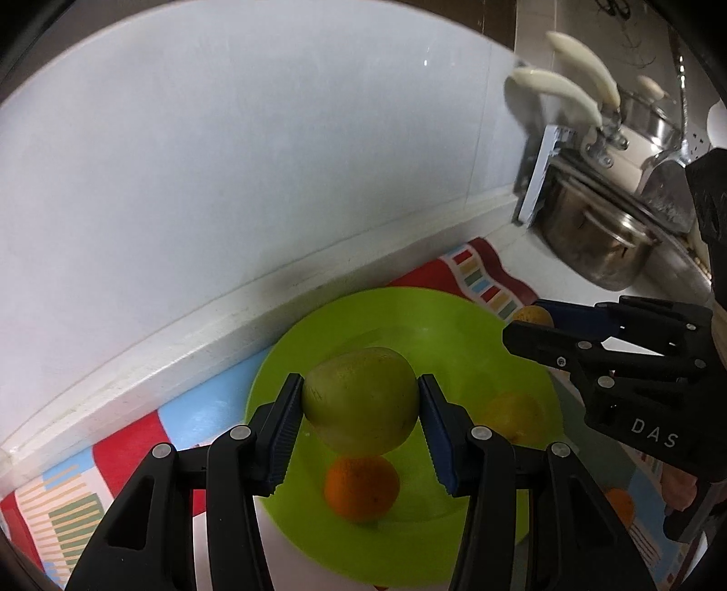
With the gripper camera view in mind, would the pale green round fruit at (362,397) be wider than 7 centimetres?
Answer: no
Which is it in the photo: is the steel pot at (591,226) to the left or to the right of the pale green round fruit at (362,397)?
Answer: right
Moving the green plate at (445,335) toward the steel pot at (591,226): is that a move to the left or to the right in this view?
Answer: right
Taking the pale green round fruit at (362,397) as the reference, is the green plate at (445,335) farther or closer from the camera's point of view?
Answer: farther
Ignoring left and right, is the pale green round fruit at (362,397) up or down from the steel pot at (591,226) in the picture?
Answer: down
